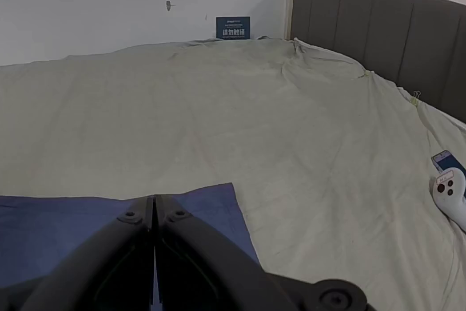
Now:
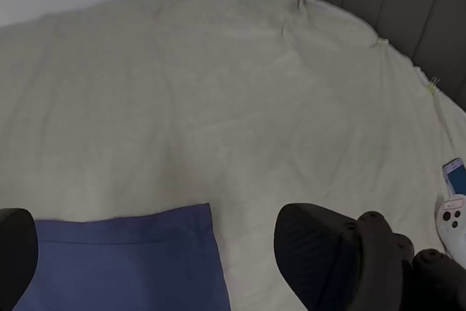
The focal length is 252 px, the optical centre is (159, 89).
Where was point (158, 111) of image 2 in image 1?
[182, 124]
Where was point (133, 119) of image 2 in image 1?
[161, 129]
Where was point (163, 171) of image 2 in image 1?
[190, 163]
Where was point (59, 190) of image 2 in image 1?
[98, 178]
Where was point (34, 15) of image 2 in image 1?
[58, 56]
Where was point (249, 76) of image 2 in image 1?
[255, 101]
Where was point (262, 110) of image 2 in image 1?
[267, 123]
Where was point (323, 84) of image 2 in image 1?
[317, 105]
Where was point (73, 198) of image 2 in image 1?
[112, 183]
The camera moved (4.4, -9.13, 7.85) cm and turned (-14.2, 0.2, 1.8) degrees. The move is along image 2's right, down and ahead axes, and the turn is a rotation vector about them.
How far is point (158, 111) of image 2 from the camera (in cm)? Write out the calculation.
Match in image 1: (182, 124)
Lens distortion: small
Corrected for the turn = (182, 124) rotated by (14.2, -0.2, -1.8) degrees = (181, 60)
Parallax in y = 60 − 111 = -51 px
Pixels from centre = 60 − 89 = -29 px
Depth = (focal length × move down − pixels from centre × move ahead) ÷ parallax = (252 × (-9.13) − (-29) × 7.85) ÷ (-51) = (-2300.76 − (-227.65)) ÷ (-51) = -2073.11 ÷ (-51) = 40.6 cm
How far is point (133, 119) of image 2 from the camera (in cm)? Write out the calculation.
Match in image 1: (161, 129)
Lens distortion: small
Corrected for the turn = (161, 129) rotated by (14.2, -0.2, -1.8) degrees = (160, 66)
Parallax in y = 66 − 119 = -53 px
Pixels from centre = 66 − 89 = -23 px
Depth = (focal length × move down − pixels from centre × move ahead) ÷ parallax = (252 × (-9.13) − (-23) × 7.85) ÷ (-53) = (-2300.76 − (-180.55)) ÷ (-53) = -2120.21 ÷ (-53) = 40.0 cm
